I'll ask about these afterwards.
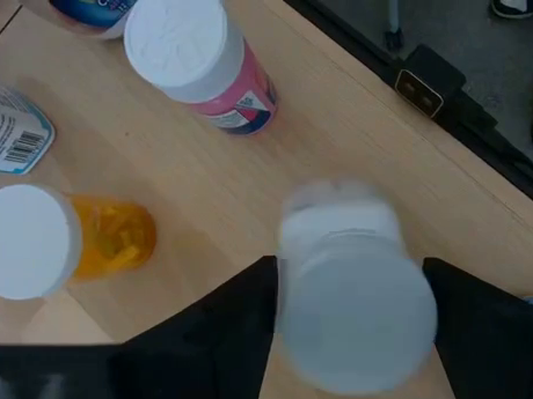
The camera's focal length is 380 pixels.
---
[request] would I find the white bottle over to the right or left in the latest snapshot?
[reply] right
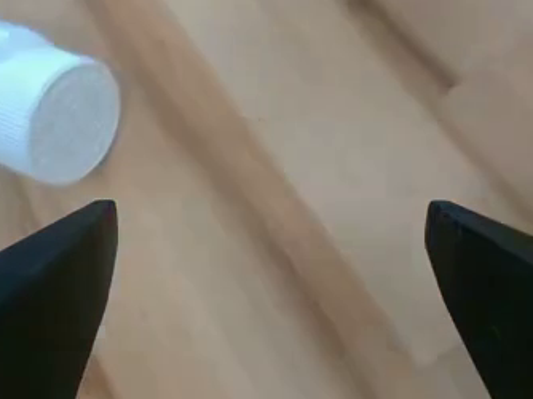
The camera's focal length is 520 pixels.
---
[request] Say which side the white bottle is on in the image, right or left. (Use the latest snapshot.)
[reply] left
